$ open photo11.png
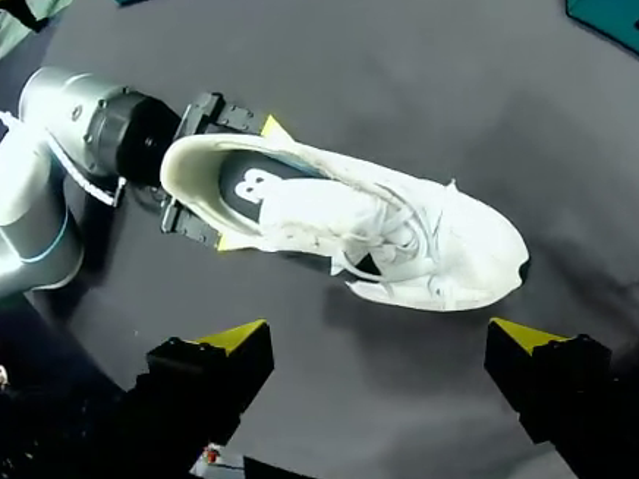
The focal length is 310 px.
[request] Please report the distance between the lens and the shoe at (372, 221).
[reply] 0.181m
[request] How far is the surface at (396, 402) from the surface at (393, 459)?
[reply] 0.089m
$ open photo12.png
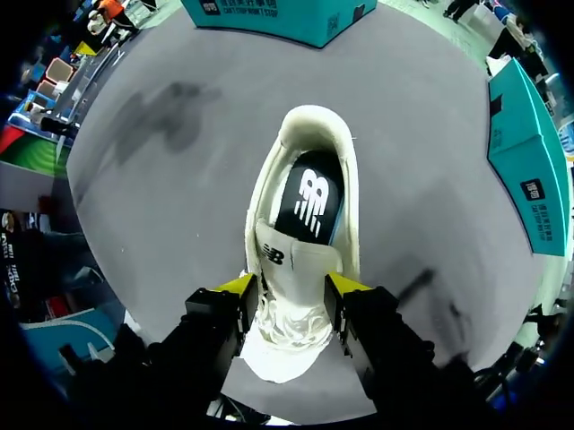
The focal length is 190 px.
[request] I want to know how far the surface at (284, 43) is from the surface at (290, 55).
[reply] 0.043m
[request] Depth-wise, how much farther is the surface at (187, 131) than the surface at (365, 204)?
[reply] 0.032m
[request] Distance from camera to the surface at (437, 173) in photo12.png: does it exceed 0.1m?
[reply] yes
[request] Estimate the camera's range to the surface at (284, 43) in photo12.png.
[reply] 0.243m
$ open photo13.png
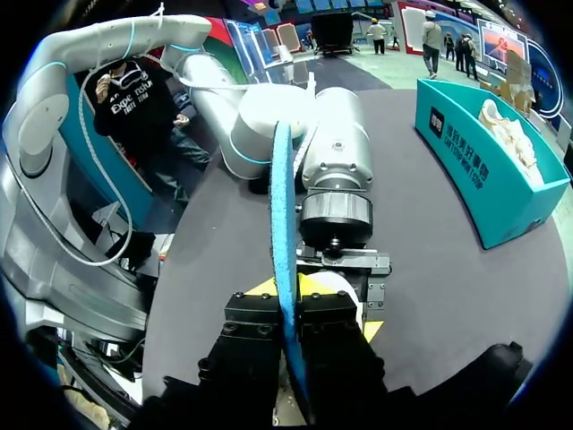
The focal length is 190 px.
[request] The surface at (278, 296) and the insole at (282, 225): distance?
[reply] 0.036m
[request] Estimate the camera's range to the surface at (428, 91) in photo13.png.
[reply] 0.274m
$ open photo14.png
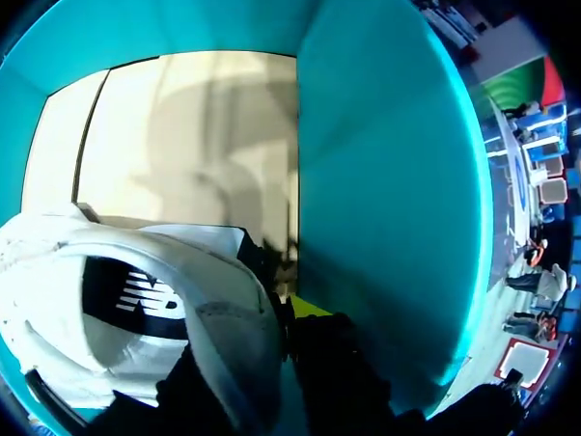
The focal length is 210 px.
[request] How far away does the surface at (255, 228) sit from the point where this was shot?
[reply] 0.149m
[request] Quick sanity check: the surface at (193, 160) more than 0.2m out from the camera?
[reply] no
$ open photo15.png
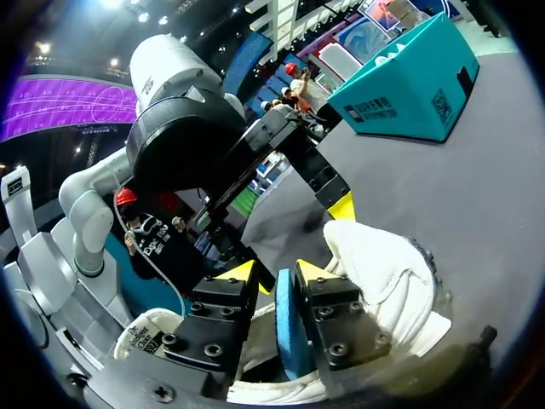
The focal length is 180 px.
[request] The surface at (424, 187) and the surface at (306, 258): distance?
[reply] 0.216m
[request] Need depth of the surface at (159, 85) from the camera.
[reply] 0.119m
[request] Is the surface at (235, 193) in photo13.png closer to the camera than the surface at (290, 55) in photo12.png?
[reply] no
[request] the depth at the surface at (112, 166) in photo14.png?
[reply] 0.121m
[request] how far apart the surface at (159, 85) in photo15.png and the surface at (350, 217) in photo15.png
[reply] 0.196m
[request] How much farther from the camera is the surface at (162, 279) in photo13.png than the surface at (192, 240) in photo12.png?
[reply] 0.083m
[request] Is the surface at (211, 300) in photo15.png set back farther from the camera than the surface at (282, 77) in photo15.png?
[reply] no
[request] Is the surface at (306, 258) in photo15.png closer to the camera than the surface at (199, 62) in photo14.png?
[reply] no
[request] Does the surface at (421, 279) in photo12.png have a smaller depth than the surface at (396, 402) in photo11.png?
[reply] yes
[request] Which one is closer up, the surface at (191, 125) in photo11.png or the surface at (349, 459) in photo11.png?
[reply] the surface at (191, 125) in photo11.png
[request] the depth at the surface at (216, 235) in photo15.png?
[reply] 0.161m
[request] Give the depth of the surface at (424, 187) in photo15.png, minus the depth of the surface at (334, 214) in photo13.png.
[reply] 0.027m
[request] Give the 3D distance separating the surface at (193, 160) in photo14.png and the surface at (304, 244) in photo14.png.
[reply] 0.105m
